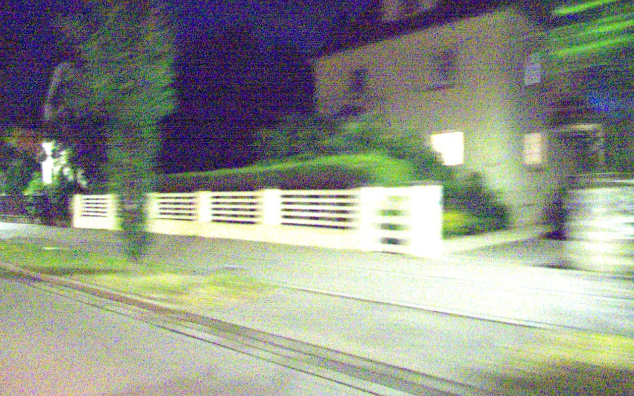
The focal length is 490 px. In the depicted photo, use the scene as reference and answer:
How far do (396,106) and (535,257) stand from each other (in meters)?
10.7

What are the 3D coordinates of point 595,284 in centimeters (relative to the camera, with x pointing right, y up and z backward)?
(386, -117, -664)

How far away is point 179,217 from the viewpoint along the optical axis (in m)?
16.3

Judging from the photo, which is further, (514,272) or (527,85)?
(527,85)

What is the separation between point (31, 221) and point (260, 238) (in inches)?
718

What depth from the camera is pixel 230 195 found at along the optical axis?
14369 mm

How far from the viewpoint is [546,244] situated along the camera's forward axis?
470 inches

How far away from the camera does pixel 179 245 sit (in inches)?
547

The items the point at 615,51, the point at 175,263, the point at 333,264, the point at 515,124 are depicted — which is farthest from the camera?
the point at 515,124

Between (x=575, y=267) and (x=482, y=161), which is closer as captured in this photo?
(x=575, y=267)

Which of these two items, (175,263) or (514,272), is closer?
(514,272)

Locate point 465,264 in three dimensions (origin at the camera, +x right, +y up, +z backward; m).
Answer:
(2.61, -1.14, -8.55)

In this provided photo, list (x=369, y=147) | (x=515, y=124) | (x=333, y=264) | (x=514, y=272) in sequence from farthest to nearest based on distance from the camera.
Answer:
(x=515, y=124) → (x=369, y=147) → (x=333, y=264) → (x=514, y=272)

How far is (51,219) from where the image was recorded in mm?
24423

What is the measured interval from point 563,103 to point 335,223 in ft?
41.9

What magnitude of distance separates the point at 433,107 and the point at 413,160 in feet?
20.2

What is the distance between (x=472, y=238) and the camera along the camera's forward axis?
43.2 feet

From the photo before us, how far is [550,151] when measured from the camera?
61.0 feet

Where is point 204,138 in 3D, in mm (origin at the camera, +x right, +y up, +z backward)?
(-4973, 2592, -22463)

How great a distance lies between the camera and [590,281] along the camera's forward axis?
6.85 m

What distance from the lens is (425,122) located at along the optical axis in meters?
18.0

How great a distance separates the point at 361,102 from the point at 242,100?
16.7ft

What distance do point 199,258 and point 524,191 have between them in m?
11.5
